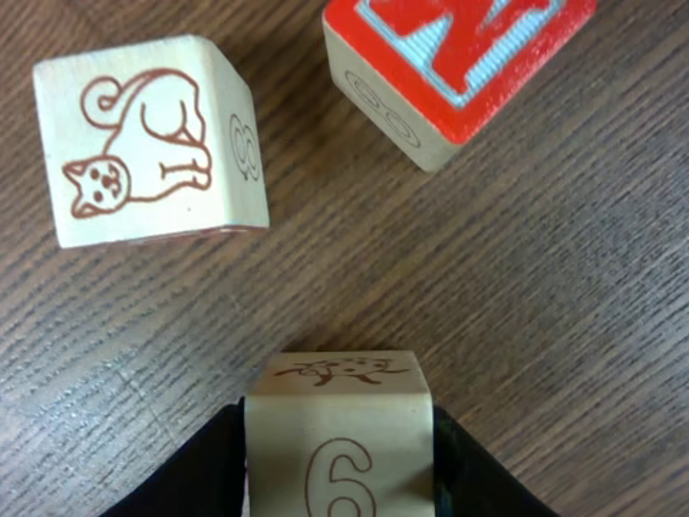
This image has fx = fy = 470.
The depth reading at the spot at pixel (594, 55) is 98 mm.
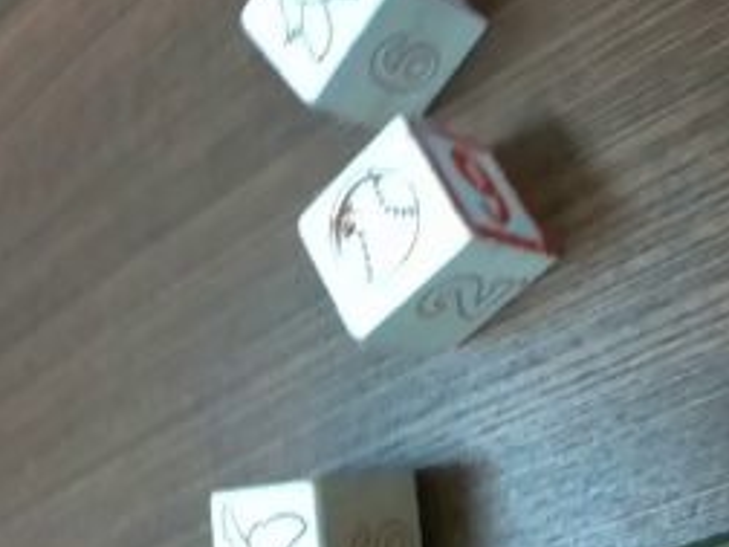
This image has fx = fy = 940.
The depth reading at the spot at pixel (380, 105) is 196 mm.
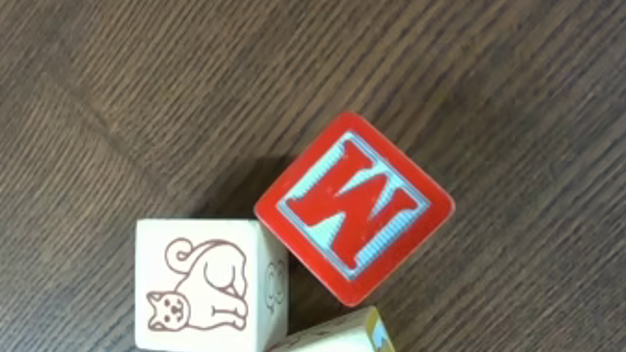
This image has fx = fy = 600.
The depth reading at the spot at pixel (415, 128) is 155 mm.
